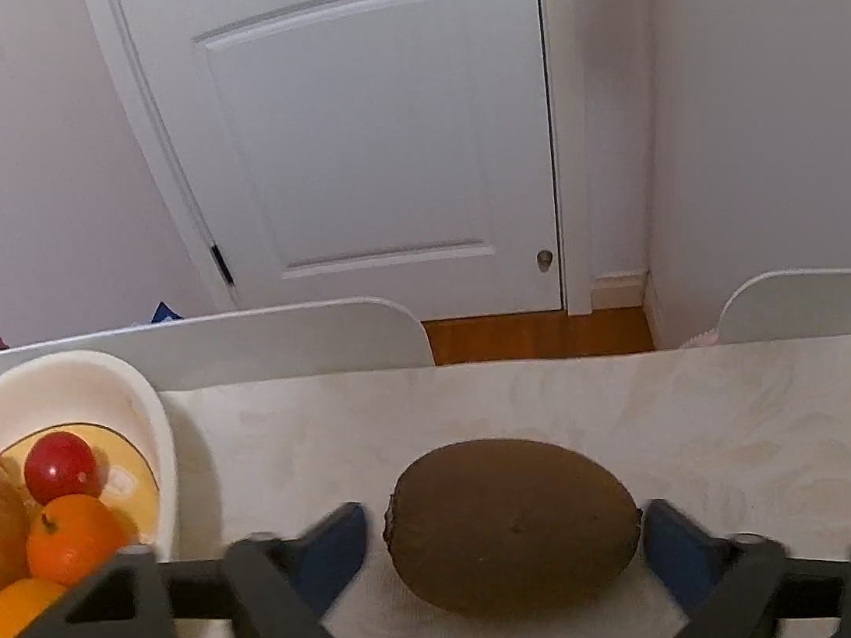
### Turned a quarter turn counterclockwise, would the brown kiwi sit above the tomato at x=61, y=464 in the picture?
yes

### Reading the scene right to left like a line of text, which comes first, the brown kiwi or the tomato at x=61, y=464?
the brown kiwi

